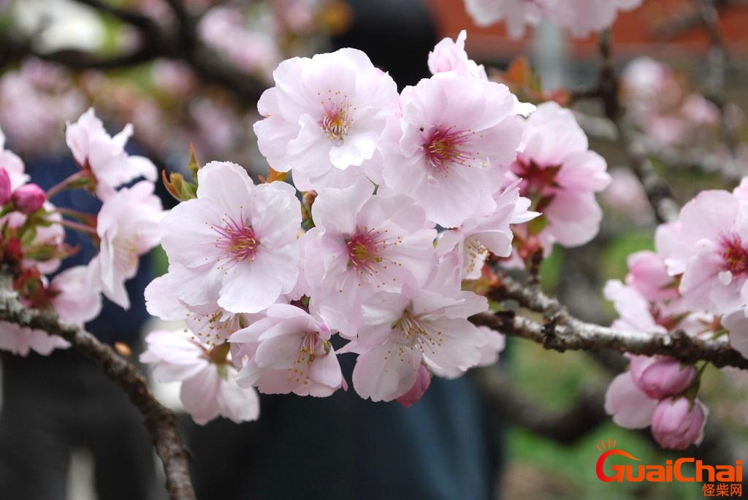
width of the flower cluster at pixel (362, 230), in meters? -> 0.119 m wide.
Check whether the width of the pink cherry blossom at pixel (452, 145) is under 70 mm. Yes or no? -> Yes
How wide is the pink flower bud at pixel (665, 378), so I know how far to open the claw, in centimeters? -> Around 1.1 cm, I'd say.
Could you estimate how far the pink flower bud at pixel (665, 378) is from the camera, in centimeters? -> It's 33.2 cm away.
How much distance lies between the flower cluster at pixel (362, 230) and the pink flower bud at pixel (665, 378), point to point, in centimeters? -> I get 10.3 cm.
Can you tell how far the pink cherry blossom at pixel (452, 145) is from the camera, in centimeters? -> It's 29.7 cm away.
